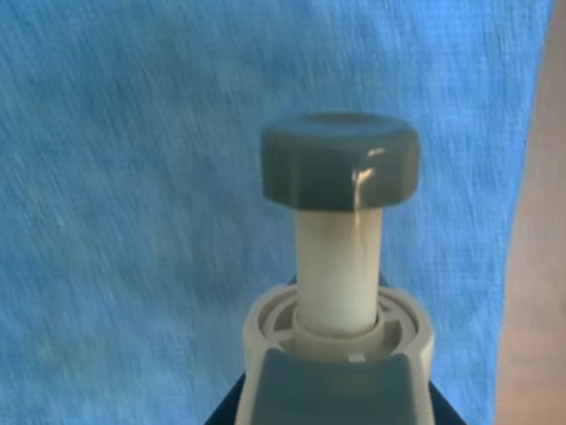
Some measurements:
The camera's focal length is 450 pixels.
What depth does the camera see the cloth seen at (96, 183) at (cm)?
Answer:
about 21.7 centimetres
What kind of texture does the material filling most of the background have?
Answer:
A fine, woven-looking texture
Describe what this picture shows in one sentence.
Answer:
A device with a dark grey faceted cap on a cream-coloured shaft is seen over a blue cloth, with a strip of brownish surface at the right.
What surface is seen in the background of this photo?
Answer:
The background is a blue cloth, with a brownish surface showing along the right side.
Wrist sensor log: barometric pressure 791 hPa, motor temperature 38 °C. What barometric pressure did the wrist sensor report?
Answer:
The barometric pressure was 791 hPa.
